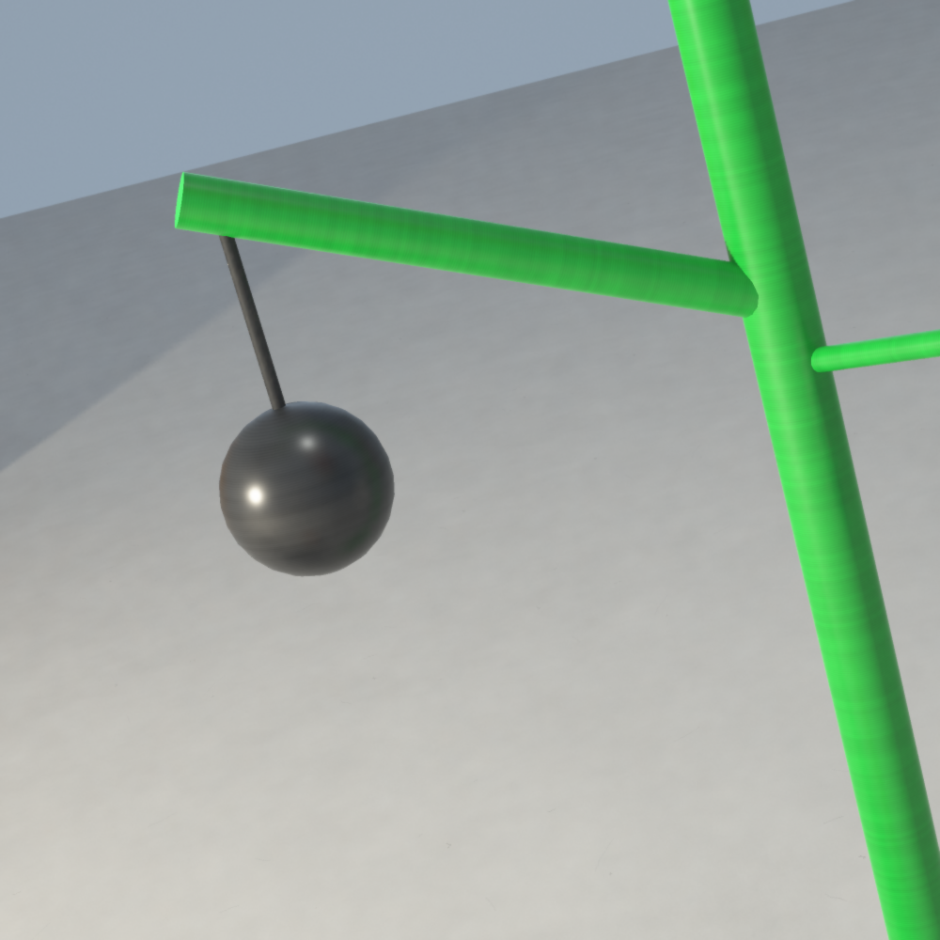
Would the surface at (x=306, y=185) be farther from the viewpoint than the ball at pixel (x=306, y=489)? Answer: yep
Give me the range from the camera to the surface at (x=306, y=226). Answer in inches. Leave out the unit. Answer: 17.7
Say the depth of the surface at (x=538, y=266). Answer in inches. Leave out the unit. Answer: 18.3
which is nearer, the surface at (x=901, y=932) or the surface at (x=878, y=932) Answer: surface at (x=901, y=932)
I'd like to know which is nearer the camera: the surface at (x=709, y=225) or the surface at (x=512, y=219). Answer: surface at (x=709, y=225)
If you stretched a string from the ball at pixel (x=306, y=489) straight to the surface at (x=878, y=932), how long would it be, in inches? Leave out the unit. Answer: 17.8
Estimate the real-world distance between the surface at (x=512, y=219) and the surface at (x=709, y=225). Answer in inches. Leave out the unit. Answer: 19.7
